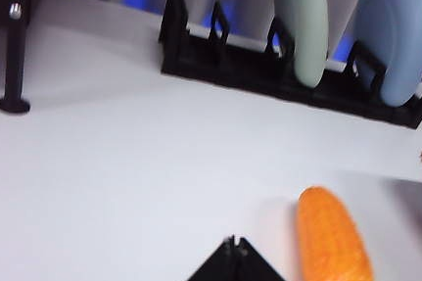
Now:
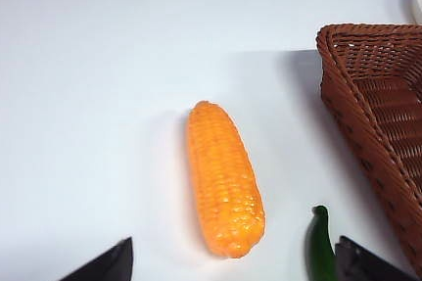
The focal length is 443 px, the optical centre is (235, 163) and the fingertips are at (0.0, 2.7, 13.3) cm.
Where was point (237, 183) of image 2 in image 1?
[346, 239]
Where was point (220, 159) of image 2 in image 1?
[329, 220]
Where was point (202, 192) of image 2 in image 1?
[310, 247]
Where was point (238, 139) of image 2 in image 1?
[347, 211]
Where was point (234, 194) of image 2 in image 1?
[343, 247]
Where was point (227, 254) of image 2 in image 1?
out of view
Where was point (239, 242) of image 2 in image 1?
out of view
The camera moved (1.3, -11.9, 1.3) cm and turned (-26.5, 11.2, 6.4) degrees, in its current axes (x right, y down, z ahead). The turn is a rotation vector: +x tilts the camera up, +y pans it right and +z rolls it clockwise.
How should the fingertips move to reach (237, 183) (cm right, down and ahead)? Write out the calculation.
Match in image 1: (346, 239)
Lens distortion: small
With the camera's turn undone = (346, 239) rotated by (26.5, -11.2, -6.4) degrees = (254, 22)
Disparity in y = 22 - 183 = -161 px
Pixels from centre = 22 - 163 = -141 px
Depth = (focal length · move down - pixels from centre · move ahead) / disparity = (443 · (-11.9) - (-141) · 1.3) / (-161) = (-5271.7 - (-183.3)) / (-161) = -5088.4 / (-161) = 31.6 cm
Right of the camera = (x - centre x) · depth / focal length = (237 - 235) · 31.6 / 443 = 0.1 cm
Down from the camera = (y - centre y) · depth / focal length = (183 - 163) · 31.6 / 443 = 1.4 cm
Offset = (right, down, depth) - fingertips = (0.1, 1.4, 31.6) - (0.0, 2.7, 13.3) = (0.1, -1.3, 18.3) cm
Would closing now pinch that exact spot? no
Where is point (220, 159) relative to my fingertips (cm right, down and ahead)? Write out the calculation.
Match in image 1: (329, 220)
Lens distortion: small
With the camera's turn undone = (329, 220) rotated by (26.5, -11.2, -6.4) degrees = (236, 3)
Disparity in y = 3 - 159 = -156 px
Pixels from centre = 3 - 163 = -160 px
Depth = (focal length · move down - pixels from centre · move ahead) / disparity = (443 · (-11.9) - (-160) · 1.3) / (-156) = (-5271.7 - (-208)) / (-156) = -5063.7 / (-156) = 32.5 cm
Right of the camera = (x - centre x) · depth / focal length = (220 - 235) · 32.5 / 443 = -1.1 cm
Down from the camera = (y - centre y) · depth / focal length = (159 - 163) · 32.5 / 443 = -0.3 cm
Offset = (right, down, depth) - fingertips = (-1.1, -0.3, 32.5) - (0.0, 2.7, 13.3) = (-1.1, -3.0, 19.2) cm
Would closing now pinch that exact spot? no
